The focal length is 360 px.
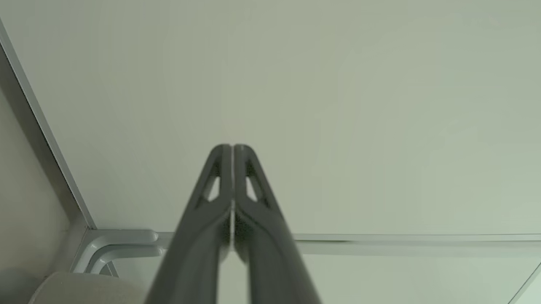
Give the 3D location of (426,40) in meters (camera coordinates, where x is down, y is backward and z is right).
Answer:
(-0.178, -0.582, 0.246)

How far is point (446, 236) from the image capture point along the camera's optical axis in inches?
36.07

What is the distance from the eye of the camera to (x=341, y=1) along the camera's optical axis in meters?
0.54

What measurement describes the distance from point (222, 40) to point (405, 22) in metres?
0.28

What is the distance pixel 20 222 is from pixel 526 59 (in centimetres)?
99.2

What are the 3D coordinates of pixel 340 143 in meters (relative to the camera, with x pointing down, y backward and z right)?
(-0.018, -0.719, 0.137)

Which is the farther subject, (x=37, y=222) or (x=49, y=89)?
(x=37, y=222)

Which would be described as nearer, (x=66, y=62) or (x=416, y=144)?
(x=66, y=62)

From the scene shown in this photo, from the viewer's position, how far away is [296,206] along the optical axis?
84.0 cm

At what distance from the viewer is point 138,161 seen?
73.3cm

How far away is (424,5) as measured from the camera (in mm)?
545

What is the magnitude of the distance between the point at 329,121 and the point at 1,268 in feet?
2.31

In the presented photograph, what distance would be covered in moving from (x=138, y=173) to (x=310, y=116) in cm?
39.1

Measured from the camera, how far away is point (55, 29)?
21.16 inches

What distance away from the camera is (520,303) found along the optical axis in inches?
44.69

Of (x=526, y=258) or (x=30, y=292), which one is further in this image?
(x=526, y=258)

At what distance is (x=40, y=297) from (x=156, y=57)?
0.47 m

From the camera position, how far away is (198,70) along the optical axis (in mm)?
601

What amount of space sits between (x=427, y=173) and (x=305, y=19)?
0.43 metres

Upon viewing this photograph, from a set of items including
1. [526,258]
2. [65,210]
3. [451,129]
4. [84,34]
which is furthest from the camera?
[526,258]

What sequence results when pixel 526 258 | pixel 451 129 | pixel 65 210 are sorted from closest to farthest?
pixel 451 129, pixel 65 210, pixel 526 258

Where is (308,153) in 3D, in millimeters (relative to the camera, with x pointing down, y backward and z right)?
(1, -734, 77)

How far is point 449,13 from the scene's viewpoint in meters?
0.55
